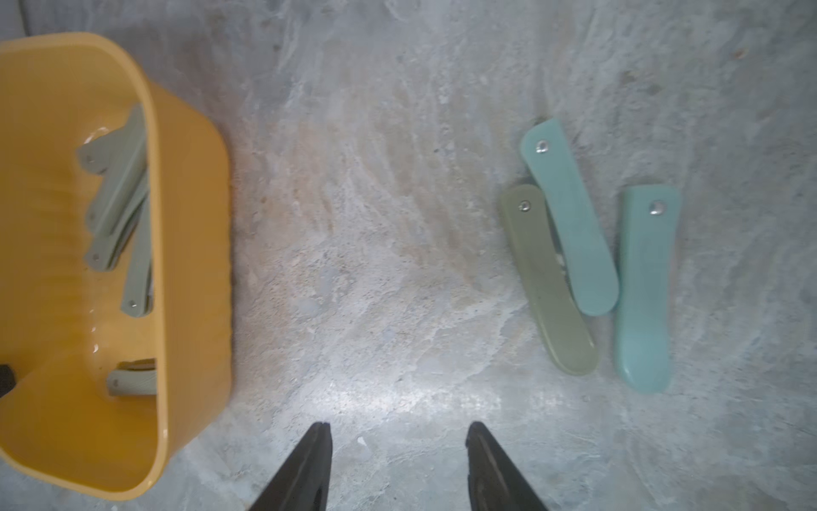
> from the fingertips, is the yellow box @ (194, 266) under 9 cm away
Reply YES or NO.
NO
